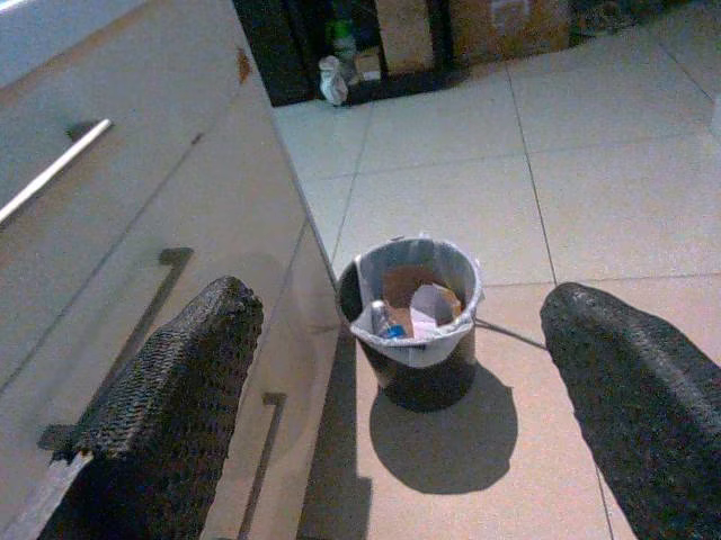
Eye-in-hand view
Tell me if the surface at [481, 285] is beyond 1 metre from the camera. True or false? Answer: False.
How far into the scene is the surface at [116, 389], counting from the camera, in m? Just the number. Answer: 0.066
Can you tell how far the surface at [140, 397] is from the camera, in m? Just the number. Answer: 0.064
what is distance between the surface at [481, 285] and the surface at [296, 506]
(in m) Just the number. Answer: 0.447
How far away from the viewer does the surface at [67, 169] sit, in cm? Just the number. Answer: 31.3
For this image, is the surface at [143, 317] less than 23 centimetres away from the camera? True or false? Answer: False.
